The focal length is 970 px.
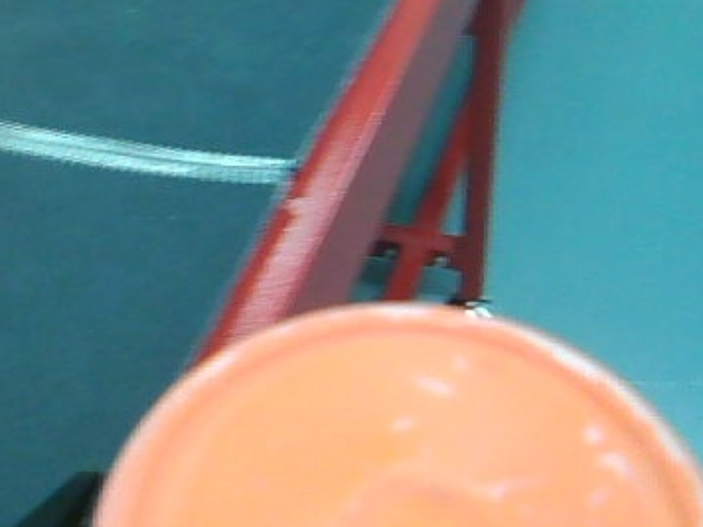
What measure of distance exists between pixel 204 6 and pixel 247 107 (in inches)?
5.74

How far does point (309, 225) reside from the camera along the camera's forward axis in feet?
1.99

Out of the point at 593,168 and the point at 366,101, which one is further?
the point at 593,168

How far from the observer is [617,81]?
7.648 feet

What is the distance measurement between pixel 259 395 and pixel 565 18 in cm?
261.1

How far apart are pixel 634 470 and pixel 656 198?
2.01 meters

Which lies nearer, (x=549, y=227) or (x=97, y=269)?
(x=97, y=269)

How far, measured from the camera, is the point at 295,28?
0.76 meters

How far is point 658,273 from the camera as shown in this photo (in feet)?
6.12

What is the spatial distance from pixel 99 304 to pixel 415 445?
1.571 feet

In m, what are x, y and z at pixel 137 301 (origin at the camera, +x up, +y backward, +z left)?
(-0.021, -0.551, 0.120)

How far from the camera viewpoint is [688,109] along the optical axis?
2.22 meters

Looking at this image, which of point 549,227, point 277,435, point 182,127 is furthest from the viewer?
point 549,227

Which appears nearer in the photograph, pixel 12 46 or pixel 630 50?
pixel 12 46

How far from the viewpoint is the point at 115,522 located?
0.09 m

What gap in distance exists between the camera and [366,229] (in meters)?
0.71

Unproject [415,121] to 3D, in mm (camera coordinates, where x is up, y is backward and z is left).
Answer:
(119, -809, -53)

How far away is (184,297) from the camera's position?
1.812ft

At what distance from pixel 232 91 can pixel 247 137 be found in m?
0.05

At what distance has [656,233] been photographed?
1937 millimetres

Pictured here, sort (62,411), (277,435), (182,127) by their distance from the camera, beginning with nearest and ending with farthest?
(277,435)
(62,411)
(182,127)

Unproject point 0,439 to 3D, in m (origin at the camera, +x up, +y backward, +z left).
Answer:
(-0.086, -0.484, 0.171)

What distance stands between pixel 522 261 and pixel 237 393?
1.84m
